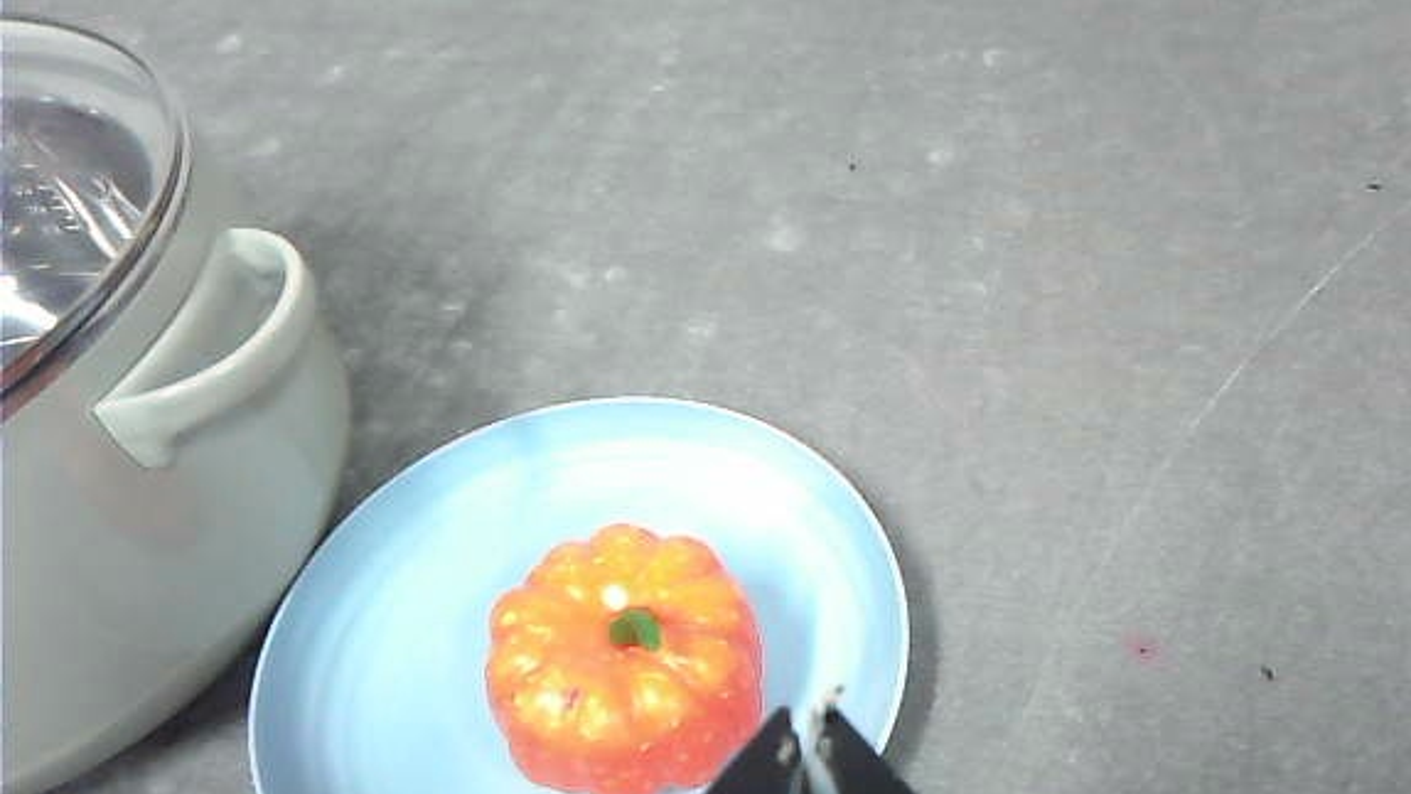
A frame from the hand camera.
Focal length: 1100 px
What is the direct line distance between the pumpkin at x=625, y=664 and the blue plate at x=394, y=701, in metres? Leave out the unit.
0.103
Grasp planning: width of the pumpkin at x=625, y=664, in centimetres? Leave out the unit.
7.6
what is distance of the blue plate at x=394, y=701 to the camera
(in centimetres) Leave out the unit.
35.6
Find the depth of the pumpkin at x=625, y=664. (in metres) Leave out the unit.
0.298
